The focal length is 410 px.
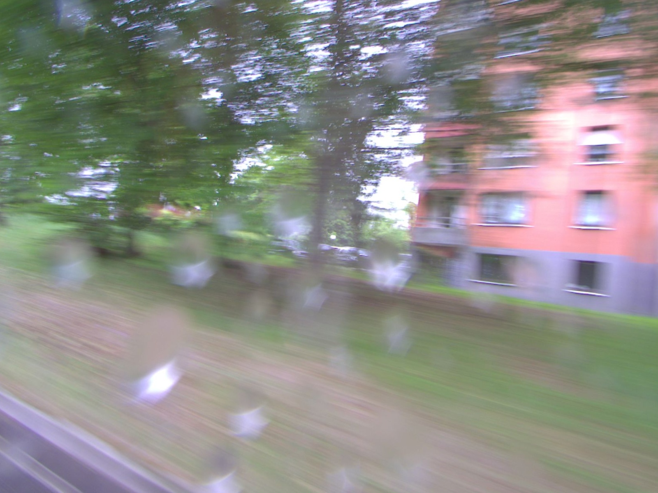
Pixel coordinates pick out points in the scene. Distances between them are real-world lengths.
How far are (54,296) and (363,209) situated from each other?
4837 millimetres

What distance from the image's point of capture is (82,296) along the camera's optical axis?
591cm

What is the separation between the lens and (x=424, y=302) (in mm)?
7600

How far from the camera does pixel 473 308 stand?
23.7 feet

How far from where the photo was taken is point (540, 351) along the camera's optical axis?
4.99 m

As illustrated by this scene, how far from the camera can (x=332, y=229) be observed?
380 centimetres

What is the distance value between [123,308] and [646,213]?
21730 millimetres

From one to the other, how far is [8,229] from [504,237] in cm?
1949

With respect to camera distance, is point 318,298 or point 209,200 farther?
point 209,200

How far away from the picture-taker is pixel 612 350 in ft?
16.0

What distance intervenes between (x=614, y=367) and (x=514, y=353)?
998 millimetres

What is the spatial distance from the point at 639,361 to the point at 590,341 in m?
1.01

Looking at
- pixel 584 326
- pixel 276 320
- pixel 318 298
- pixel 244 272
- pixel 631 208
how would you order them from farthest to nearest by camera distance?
1. pixel 631 208
2. pixel 244 272
3. pixel 584 326
4. pixel 276 320
5. pixel 318 298

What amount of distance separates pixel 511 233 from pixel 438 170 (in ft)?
49.4

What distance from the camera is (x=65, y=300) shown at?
18.8 ft

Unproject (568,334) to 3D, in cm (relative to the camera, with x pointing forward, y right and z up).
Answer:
(573, 332, -118)

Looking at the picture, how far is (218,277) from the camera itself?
835cm

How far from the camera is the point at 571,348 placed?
4976mm

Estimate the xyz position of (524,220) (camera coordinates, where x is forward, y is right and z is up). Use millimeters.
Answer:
(19227, 9072, 1164)

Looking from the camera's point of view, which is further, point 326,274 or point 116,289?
point 116,289

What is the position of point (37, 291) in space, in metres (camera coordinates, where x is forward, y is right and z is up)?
(6.22, -4.60, -0.68)

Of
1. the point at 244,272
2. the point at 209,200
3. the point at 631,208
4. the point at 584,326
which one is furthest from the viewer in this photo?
the point at 631,208

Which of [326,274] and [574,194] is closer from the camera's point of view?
[326,274]
